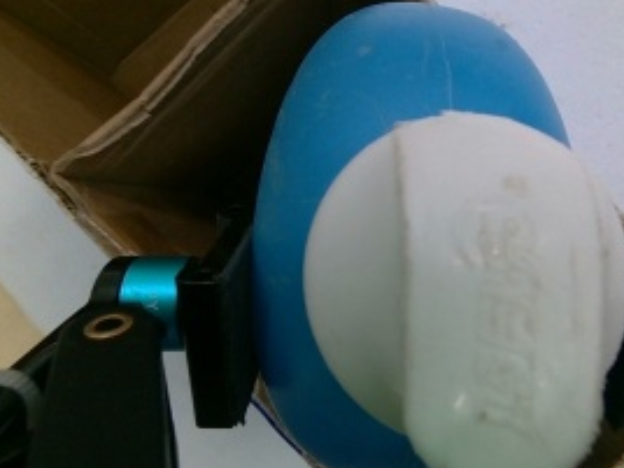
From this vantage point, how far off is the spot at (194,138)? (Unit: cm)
17.7
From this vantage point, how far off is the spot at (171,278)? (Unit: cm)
8.4
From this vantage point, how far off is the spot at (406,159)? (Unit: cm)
6.3
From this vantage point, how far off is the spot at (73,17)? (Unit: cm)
23.6
